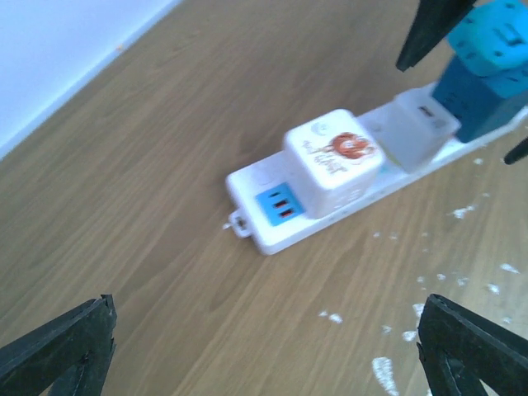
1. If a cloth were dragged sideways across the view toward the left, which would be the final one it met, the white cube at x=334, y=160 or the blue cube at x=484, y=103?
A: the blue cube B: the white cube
B
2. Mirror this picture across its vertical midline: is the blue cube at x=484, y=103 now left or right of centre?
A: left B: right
A
